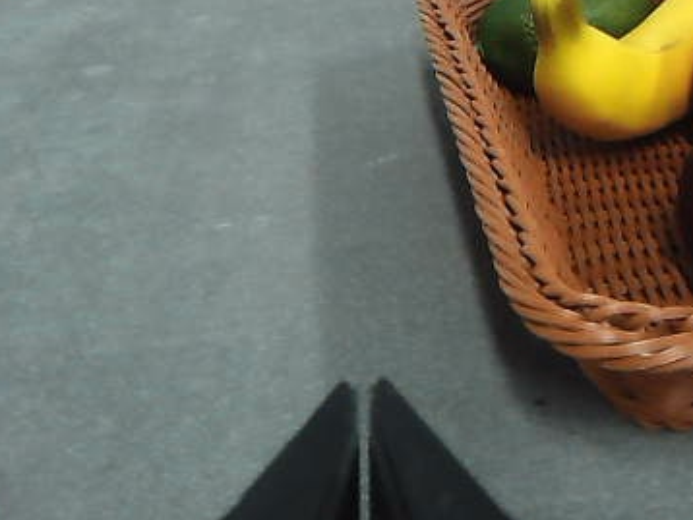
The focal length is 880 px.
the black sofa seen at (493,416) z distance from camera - no black sofa visible
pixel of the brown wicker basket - (583,265)
